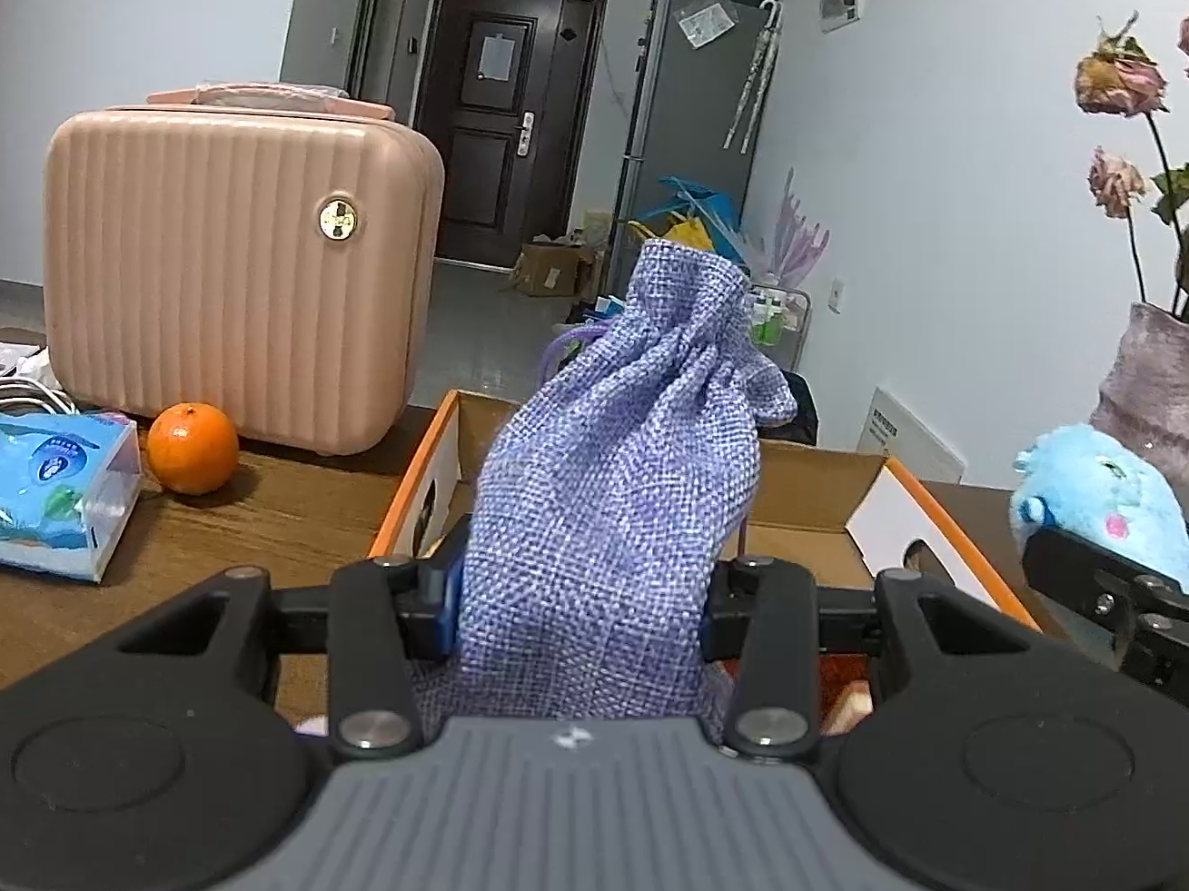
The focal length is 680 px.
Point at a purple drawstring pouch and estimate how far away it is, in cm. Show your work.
Pixel: (617, 484)
Edge pixels: (481, 471), (731, 531)
Apparent size = √((731 - 481)² + (531 - 471)²) = 257 px
Actual size ≈ 4.6 cm
Depth = focal length · actual size / apparent size = 680 · 4.6 / 257 = 12.2 cm
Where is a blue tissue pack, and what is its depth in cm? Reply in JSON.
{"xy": [42, 492], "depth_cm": 26.8}
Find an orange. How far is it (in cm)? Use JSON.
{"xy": [193, 447], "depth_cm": 37.3}
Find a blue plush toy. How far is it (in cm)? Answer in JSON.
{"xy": [1086, 488], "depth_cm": 15.1}
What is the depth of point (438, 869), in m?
0.04
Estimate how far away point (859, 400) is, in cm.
159.7
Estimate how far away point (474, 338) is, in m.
3.34
